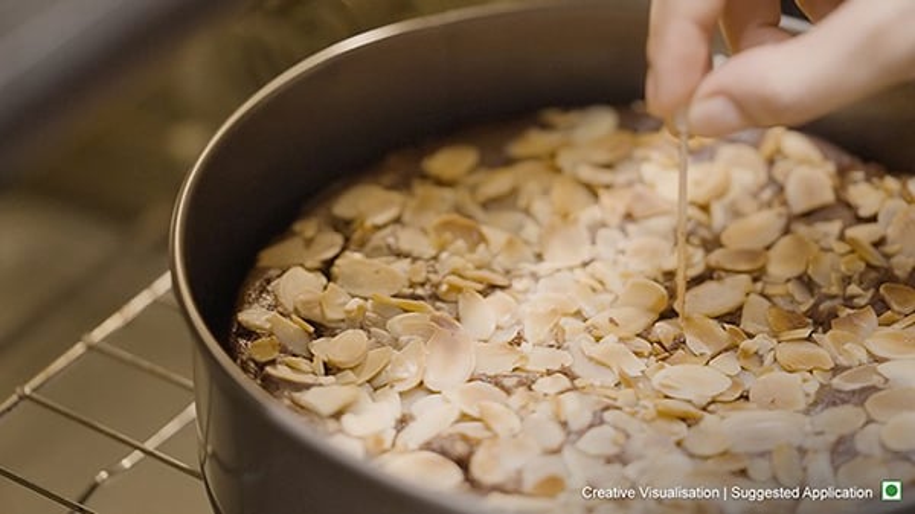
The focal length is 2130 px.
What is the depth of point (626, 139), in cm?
63.1
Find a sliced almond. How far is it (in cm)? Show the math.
Pixel: (426, 469)
Edges: (383, 461), (462, 478)
Size in the image = √((462 - 383)² + (478 - 461)²) = 81 px
True size ≈ 1.9 cm
Distance = focal length · true size / size in the image = 2130 · 1.9 / 81 = 50.0 cm
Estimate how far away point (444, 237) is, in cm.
59.1
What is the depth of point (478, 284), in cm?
56.5
